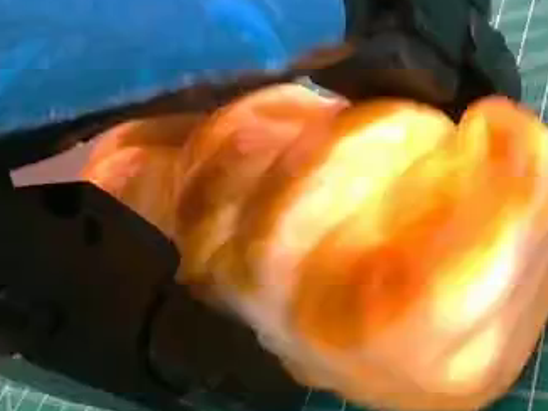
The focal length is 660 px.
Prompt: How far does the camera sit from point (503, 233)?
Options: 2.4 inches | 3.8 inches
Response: 3.8 inches

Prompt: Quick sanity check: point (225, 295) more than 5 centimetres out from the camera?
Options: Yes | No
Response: Yes

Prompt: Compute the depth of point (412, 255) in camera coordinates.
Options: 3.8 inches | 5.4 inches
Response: 3.8 inches

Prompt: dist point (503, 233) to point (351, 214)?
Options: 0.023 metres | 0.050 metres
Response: 0.023 metres

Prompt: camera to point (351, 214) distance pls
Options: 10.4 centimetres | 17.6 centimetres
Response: 10.4 centimetres

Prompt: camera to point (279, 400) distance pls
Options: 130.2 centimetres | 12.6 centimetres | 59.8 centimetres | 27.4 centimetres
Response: 12.6 centimetres

